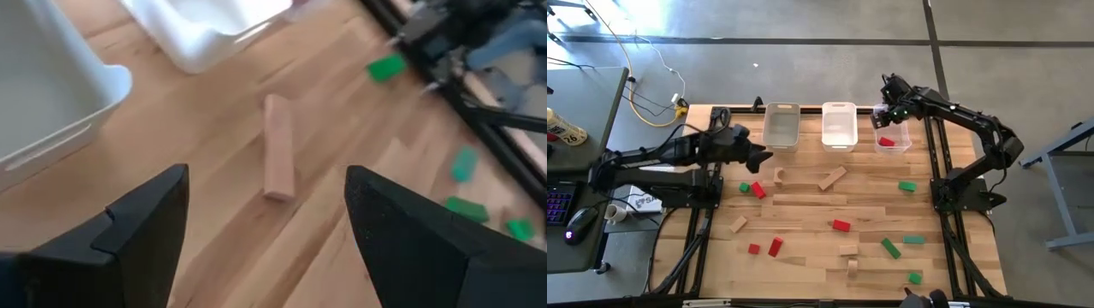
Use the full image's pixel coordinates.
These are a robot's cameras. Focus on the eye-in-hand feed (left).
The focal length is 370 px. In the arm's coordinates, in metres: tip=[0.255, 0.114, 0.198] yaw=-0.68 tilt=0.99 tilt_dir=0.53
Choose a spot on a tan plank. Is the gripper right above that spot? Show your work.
Tan plank: at (279, 144)
Spot straight below the gripper: (118, 279)
Offset right in the image ~ 0.144 m
Offset up in the image ~ 0.143 m
Image right, in the arm's axes = (cos(yaw), sin(yaw)) = (cos(-0.68), sin(-0.68)) = (0.778, -0.629)
Image up, in the arm's axes = (-sin(yaw), cos(yaw)) = (0.629, 0.778)
Move = offset right * image right + offset up * image up = 0.144 * (0.778, -0.629) + 0.143 * (0.629, 0.778) = (0.202, 0.021) m
New position = tip + move = (0.255, 0.114) + (0.202, 0.021) = (0.457, 0.135) m
Length of the move = sqrt(0.202**2 + 0.021**2) = 0.203 m
Lined up (within 0.02 m)? 0.203 >= 0.02, so no
